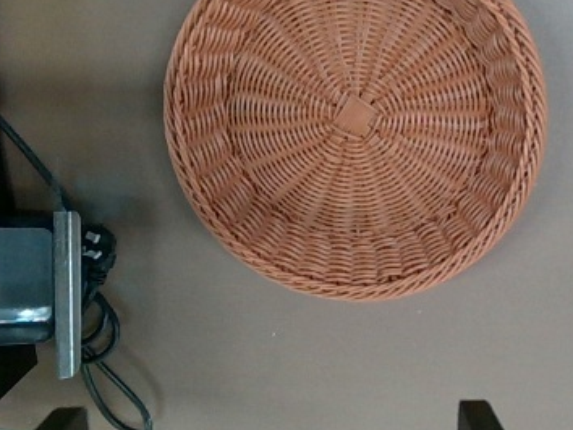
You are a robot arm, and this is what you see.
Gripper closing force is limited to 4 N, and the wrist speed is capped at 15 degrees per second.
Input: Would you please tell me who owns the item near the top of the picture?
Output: I'm sorry, but the photo can't tell me who owns it.
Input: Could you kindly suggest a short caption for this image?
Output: Empty woven basket beside black cables
Input: What's the depth of the spot at (432, 36) in this frame? A rough figure will do.
Output: Looks like 48 cm.
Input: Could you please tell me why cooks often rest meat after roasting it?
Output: Resting lets the juices settle, so less is lost when the meat is carved.
Input: I'd like to know which is nearer the camera: the spot at (515, 94) or the spot at (543, 214).
Output: I'd say the spot at (515, 94).
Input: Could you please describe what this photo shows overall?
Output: A round, reddish-brown woven basket sits on a plain greyish surface, seen from above. At the left there is a dark and metallic piece of equipment with black cables beside it. Small dark shapes also show along the bottom edge.
Input: What is the depth value of the round reddish-brown wicker basket at (355, 109)? A rough figure will do.
Output: 51 cm.
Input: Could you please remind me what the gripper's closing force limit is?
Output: The gripper's closing force is limited to 4 N.
